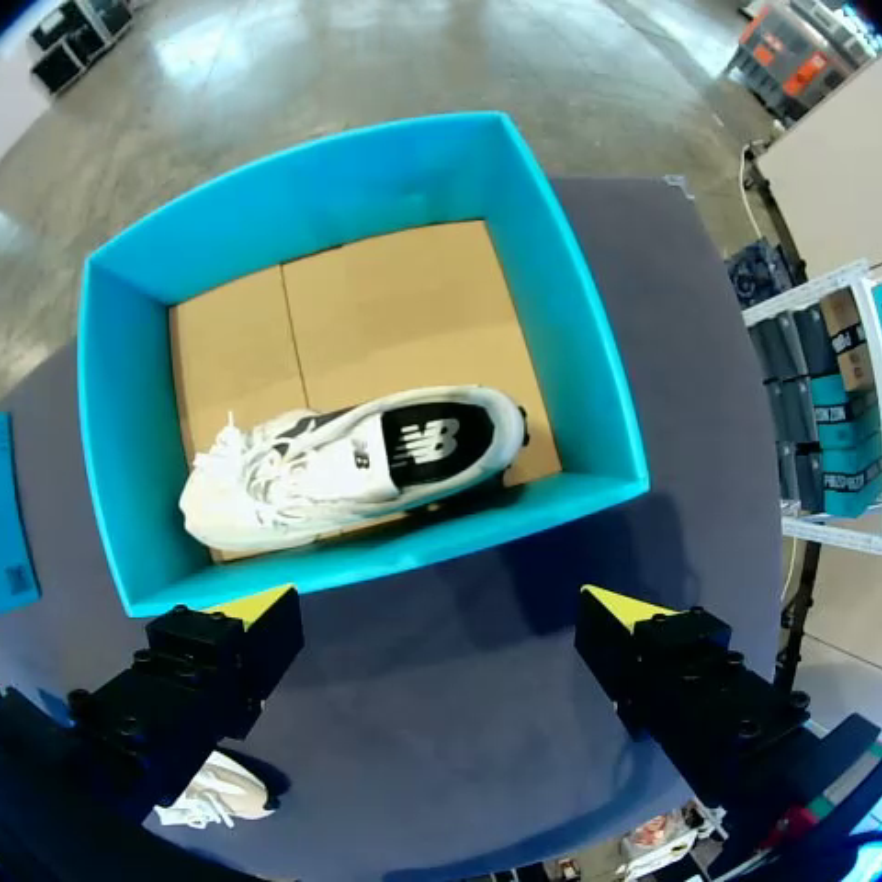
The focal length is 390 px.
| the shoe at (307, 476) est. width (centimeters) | 7 |
